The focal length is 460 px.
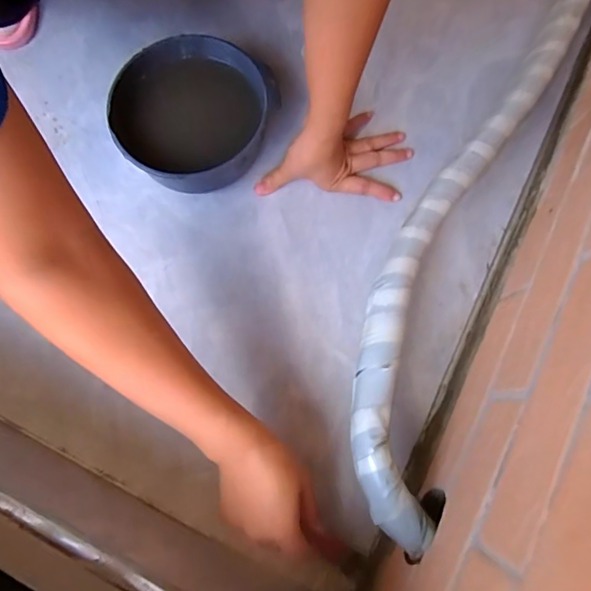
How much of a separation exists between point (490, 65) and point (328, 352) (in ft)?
1.329

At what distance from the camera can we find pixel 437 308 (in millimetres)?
491

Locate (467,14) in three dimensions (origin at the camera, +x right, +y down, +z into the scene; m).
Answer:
(0.212, -0.348, 0.580)

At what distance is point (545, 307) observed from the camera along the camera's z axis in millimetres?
346

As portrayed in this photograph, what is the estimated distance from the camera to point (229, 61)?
0.476 metres

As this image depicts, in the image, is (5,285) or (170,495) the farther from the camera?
(170,495)

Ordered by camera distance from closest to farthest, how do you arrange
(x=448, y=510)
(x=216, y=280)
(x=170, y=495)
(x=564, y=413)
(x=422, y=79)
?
(x=564, y=413), (x=448, y=510), (x=170, y=495), (x=216, y=280), (x=422, y=79)

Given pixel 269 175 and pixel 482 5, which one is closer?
pixel 269 175

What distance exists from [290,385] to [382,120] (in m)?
0.332

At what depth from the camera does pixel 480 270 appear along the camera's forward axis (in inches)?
19.83

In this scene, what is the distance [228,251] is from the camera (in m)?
0.500

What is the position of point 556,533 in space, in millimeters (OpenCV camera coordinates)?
(123, 113, 217)

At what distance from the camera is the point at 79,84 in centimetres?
54.9

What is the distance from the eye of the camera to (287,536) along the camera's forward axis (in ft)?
1.155

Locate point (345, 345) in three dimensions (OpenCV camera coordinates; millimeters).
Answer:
(52, 53, 480)

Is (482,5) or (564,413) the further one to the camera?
(482,5)

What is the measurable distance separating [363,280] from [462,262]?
0.109 metres

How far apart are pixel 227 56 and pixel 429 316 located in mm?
343

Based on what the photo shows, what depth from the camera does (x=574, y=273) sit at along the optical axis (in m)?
0.323

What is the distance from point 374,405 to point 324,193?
0.251m

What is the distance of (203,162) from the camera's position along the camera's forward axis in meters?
0.531

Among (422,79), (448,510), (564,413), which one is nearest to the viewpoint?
(564,413)

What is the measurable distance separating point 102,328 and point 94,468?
221mm
